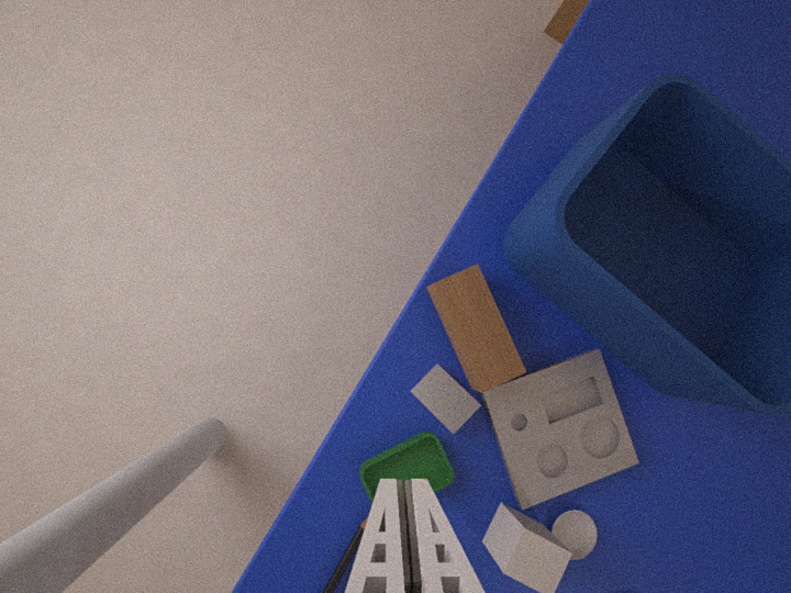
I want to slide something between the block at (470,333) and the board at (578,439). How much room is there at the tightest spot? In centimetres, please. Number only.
0.5
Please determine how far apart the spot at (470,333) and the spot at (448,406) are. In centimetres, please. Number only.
8.5
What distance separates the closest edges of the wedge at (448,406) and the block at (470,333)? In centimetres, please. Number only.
0.8
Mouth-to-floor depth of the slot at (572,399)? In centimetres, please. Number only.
1.0
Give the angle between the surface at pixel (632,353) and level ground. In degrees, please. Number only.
90
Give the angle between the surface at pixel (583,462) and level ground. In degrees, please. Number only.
0
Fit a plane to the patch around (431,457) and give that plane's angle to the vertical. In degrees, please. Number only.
90
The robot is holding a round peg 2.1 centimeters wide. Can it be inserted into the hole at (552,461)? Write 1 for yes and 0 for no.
1
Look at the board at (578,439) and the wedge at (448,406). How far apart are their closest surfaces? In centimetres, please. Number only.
1.0
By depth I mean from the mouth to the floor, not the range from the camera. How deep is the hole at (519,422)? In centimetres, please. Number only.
0.9
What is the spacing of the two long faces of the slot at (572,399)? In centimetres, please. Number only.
3.3
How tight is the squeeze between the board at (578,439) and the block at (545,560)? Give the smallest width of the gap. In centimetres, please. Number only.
0.5
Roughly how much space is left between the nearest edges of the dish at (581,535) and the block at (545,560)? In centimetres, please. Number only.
0.8
